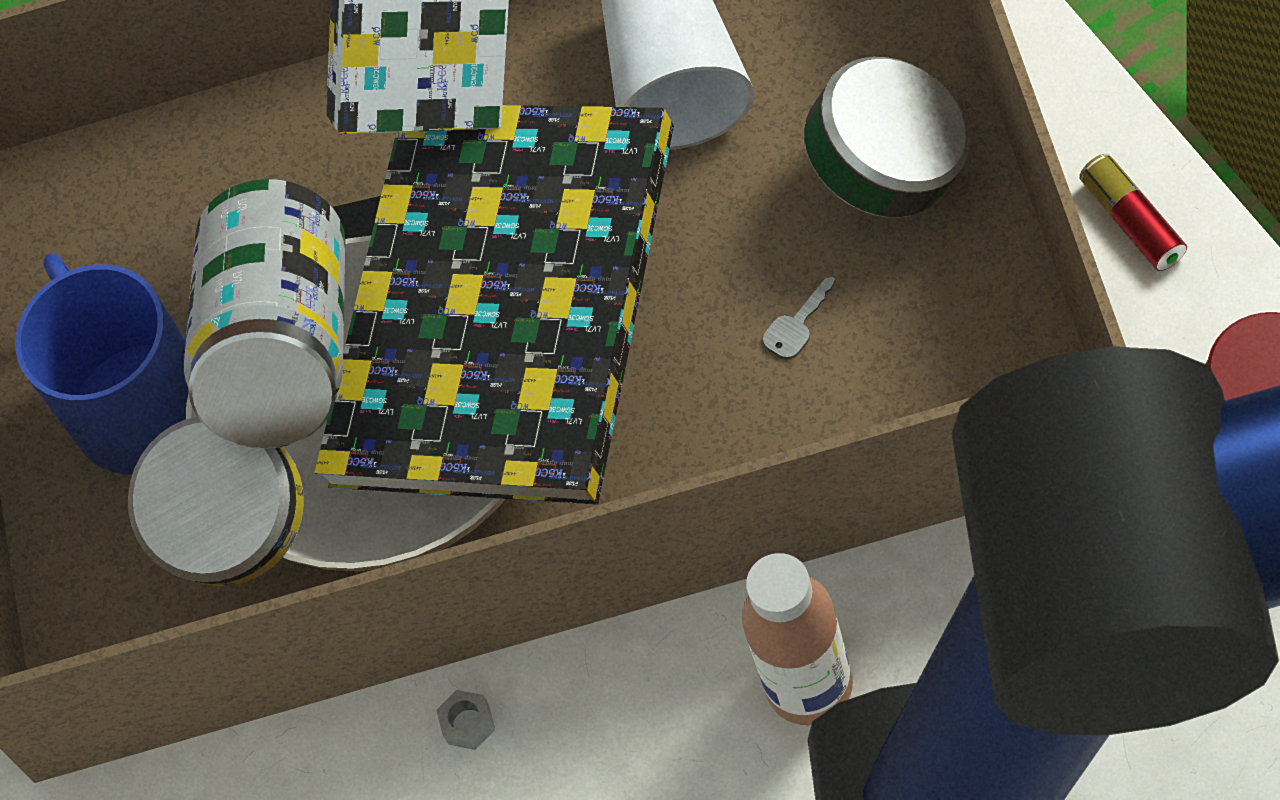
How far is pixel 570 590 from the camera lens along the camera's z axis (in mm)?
1554

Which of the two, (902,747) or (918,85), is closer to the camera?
(902,747)

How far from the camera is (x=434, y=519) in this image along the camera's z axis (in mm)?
1625

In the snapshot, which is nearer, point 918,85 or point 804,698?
point 804,698

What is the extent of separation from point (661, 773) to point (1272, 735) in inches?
12.04

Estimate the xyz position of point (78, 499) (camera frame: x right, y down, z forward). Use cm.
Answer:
(-30.8, 5.5, 167.3)

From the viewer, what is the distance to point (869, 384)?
1627 mm

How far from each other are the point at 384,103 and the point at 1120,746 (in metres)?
0.504

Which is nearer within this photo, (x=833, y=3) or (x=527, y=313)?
(x=527, y=313)

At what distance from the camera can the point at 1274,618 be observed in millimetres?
1535

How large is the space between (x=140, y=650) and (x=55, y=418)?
0.244 metres

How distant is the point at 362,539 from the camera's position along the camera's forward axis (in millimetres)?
1622

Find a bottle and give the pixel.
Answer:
(795, 639)

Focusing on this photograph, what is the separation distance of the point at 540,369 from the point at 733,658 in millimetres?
179

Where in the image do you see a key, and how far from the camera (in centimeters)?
(795,326), 164.6 centimeters

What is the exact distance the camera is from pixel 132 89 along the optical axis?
1.765 m

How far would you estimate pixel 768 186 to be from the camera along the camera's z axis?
5.549 feet

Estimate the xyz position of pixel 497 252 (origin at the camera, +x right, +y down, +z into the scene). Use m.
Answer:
(-0.075, -0.077, 1.596)

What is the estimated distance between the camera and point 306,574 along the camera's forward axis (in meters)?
1.630
